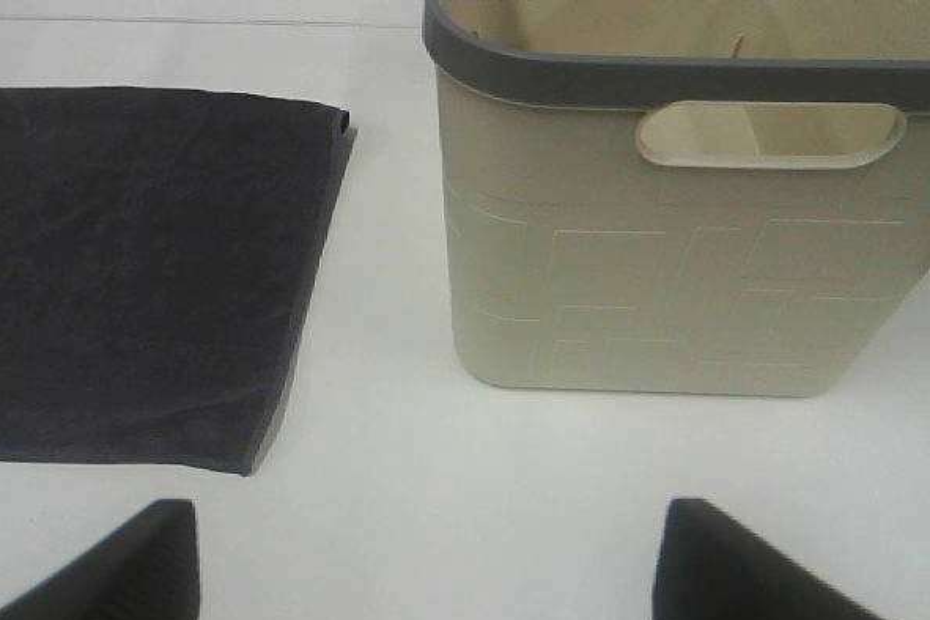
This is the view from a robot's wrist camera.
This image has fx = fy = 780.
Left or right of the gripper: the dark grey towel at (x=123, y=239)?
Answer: left
